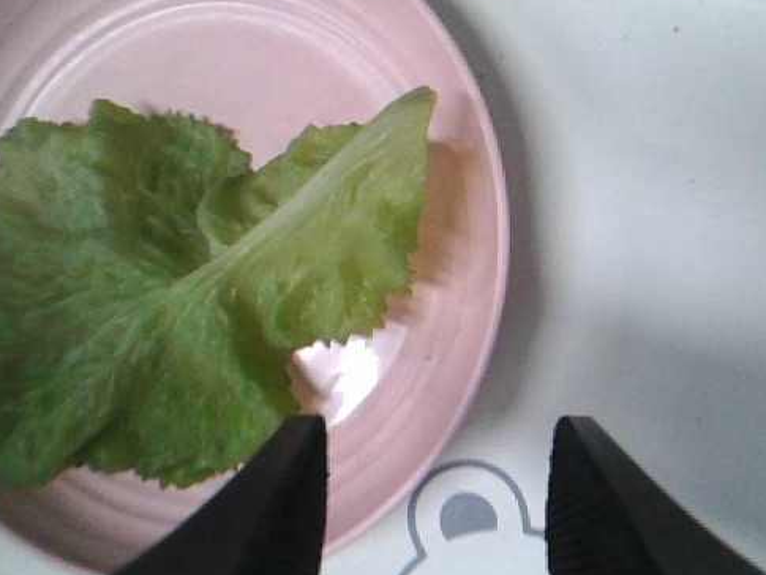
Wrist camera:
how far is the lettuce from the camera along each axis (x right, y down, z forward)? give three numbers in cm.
[-8.4, 0.0, 22.4]

